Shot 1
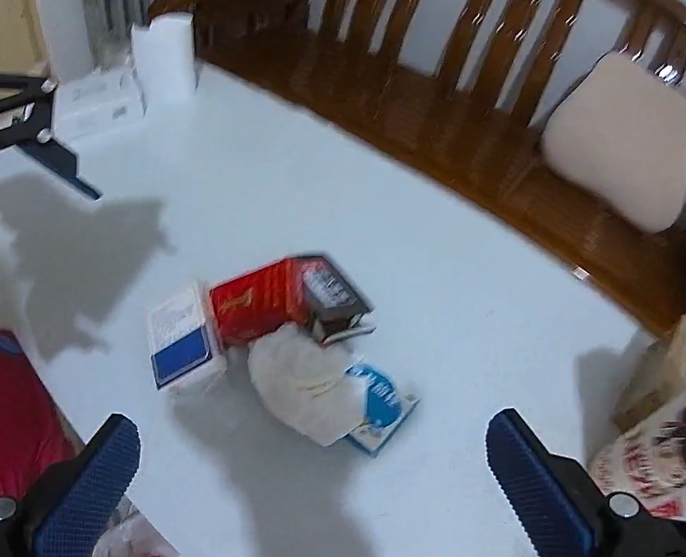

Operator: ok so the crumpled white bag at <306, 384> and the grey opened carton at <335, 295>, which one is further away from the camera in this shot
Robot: The grey opened carton
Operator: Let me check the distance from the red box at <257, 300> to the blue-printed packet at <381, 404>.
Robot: 129mm
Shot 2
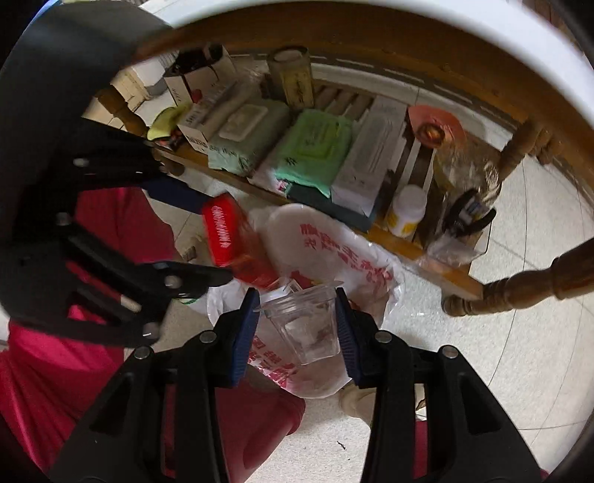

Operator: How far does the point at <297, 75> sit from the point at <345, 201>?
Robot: 253mm
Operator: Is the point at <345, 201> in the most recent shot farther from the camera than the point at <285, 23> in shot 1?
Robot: No
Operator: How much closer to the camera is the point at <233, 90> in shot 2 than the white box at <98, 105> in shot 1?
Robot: 114mm
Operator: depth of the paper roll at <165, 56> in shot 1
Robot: 534mm
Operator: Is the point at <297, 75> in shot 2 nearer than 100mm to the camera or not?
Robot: No
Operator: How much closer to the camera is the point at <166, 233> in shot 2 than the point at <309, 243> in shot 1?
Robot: 121mm
